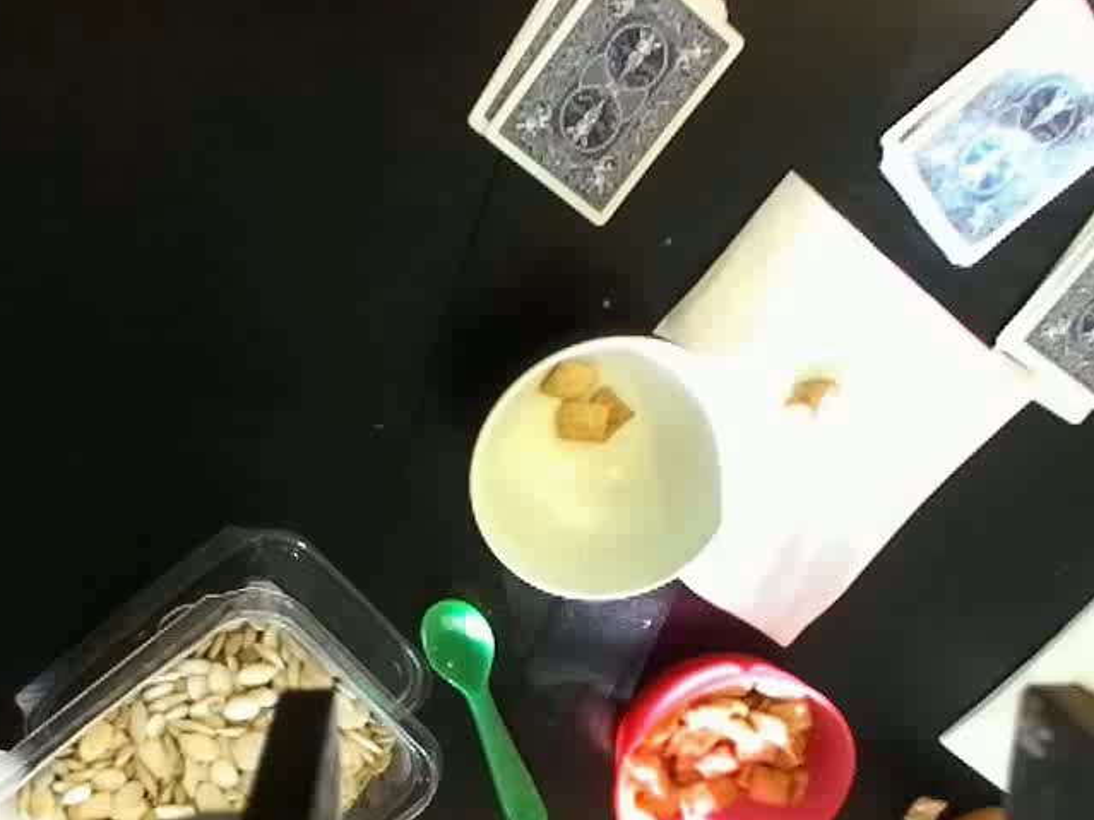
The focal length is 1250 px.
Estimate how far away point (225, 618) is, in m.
0.547
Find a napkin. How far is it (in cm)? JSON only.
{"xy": [800, 312], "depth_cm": 54.5}
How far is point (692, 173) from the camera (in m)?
0.515
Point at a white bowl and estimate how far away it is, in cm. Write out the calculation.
Pixel: (594, 512)
Edge pixels: (473, 513), (715, 433)
Apparent size = √((715 - 473)² + (513 - 433)²) = 255 px
Actual size ≈ 11.3 cm
Depth = focal length · actual size / apparent size = 1250 · 11.3 / 255 = 55.4 cm
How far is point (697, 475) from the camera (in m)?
0.548
